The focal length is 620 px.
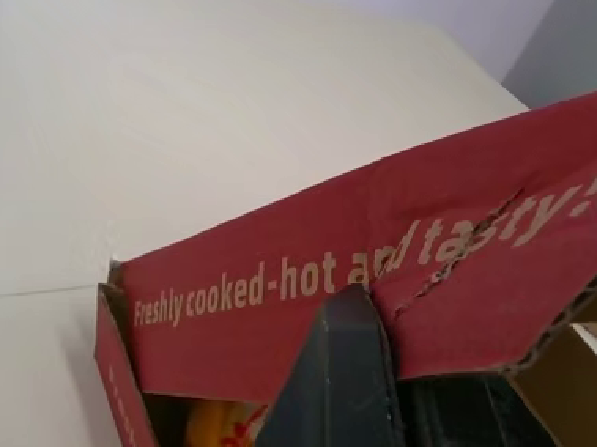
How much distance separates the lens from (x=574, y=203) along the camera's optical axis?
0.067 m

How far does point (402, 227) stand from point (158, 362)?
0.106 meters

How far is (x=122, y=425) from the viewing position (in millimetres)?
218

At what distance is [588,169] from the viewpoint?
0.231 feet

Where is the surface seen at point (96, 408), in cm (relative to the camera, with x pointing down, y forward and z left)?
(6.7, 23.0, 7.3)

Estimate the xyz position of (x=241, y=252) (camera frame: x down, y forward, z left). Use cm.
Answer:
(0.7, 14.3, 1.3)

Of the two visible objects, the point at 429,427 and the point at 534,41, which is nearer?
the point at 429,427

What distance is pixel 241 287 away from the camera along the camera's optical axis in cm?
14.1

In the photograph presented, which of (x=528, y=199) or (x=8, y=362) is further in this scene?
(x=8, y=362)

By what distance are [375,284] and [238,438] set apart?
0.131m

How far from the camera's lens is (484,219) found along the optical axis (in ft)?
0.271

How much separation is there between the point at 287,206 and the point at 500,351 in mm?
72

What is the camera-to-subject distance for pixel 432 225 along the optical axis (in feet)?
0.303

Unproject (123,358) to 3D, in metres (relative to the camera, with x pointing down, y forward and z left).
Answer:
(0.043, 0.201, 0.055)

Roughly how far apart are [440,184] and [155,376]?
0.119 metres

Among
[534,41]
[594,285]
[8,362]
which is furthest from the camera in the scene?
[534,41]

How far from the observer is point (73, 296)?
10.44 inches

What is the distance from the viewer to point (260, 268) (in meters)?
0.135

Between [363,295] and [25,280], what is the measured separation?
212 millimetres

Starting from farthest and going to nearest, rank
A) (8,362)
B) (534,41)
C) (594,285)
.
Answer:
(534,41)
(8,362)
(594,285)

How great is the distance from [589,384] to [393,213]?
0.848ft

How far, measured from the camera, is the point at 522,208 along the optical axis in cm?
7.5
